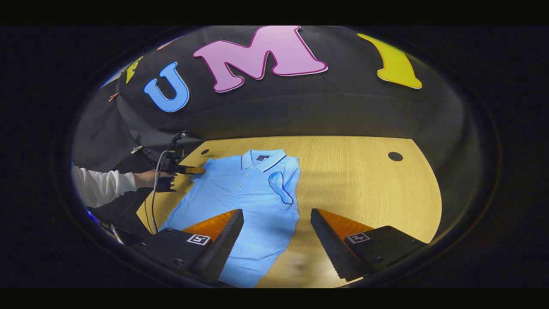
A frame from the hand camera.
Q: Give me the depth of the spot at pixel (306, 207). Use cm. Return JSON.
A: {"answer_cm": 32.5}
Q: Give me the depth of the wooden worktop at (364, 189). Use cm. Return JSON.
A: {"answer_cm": 30.7}
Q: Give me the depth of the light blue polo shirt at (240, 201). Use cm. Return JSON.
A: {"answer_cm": 38.0}
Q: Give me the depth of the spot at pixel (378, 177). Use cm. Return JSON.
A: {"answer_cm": 31.2}
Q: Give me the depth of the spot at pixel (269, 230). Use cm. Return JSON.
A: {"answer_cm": 29.3}
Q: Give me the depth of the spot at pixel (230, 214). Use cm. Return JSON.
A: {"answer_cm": 13.0}
